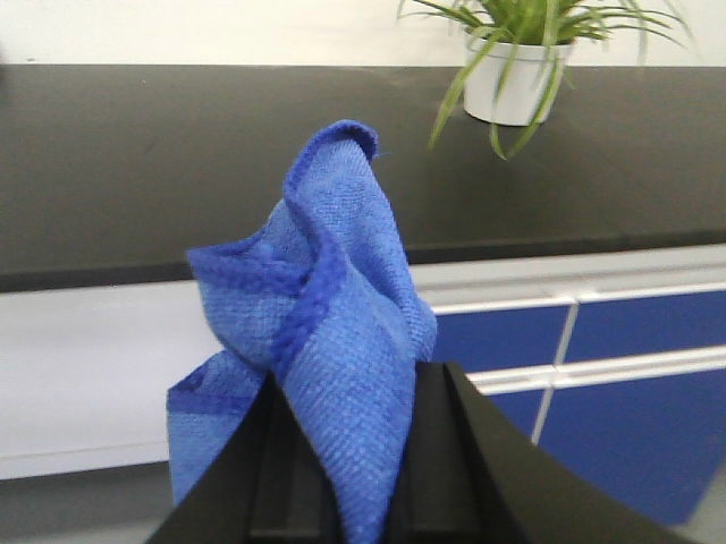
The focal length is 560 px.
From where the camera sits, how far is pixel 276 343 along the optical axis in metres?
0.098

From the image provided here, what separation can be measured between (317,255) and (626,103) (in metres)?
1.133

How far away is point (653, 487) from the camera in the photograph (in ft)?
3.238

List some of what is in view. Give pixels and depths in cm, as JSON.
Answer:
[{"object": "crumpled royal-blue woven cloth", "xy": [329, 295], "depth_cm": 10.0}]

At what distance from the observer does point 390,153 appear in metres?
0.815

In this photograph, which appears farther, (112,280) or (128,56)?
(128,56)

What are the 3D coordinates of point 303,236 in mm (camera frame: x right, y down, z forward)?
(-12, -3, 114)

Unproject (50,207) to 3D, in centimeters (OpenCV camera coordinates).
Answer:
(-34.3, -5.0, 62.5)

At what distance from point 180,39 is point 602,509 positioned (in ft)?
4.029

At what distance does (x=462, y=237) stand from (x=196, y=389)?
52.2cm

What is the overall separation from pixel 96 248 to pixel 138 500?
0.813m

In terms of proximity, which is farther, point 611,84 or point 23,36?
point 611,84

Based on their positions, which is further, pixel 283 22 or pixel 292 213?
pixel 283 22

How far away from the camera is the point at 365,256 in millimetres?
138

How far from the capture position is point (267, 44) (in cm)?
117.6

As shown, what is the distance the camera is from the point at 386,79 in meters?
1.143

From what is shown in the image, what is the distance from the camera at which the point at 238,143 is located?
2.668 feet

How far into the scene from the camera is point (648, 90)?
115.9 cm
